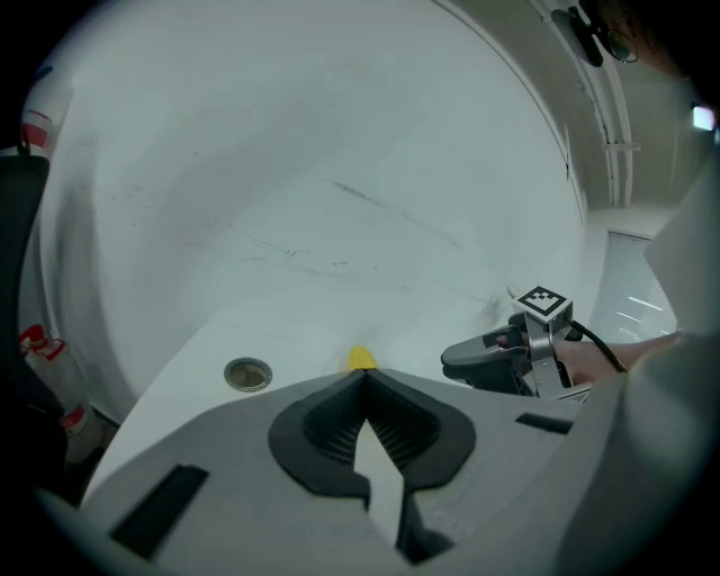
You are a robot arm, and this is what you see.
### What's the range from the camera to the spot at pixel (322, 241)?
A. 144 millimetres B. 619 millimetres C. 299 millimetres D. 69 millimetres
C. 299 millimetres

### What's the range from the camera to the spot at pixel (437, 378)?
A. 212 millimetres B. 354 millimetres
B. 354 millimetres

### What's the range from the camera to the spot at pixel (403, 349)?
A. 821 millimetres B. 225 millimetres C. 430 millimetres
C. 430 millimetres

### What's the range from the camera to the spot at pixel (350, 320)?
A. 358 millimetres B. 691 millimetres C. 186 millimetres
A. 358 millimetres

